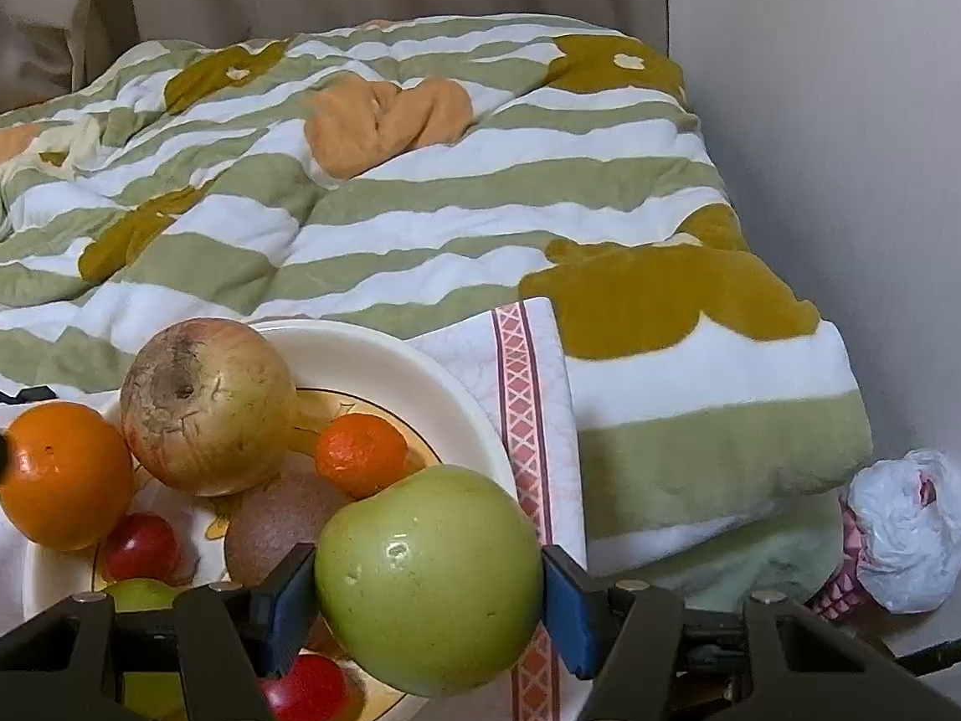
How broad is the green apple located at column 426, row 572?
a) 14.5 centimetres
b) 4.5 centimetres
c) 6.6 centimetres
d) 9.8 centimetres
b) 4.5 centimetres
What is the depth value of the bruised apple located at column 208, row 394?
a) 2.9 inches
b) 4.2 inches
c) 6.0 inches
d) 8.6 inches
d) 8.6 inches
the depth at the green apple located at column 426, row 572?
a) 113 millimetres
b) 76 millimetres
a) 113 millimetres
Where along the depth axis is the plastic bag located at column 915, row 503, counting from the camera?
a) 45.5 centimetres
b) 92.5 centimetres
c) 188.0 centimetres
a) 45.5 centimetres
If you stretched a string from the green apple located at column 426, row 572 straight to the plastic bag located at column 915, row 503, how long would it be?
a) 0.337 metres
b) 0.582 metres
b) 0.582 metres
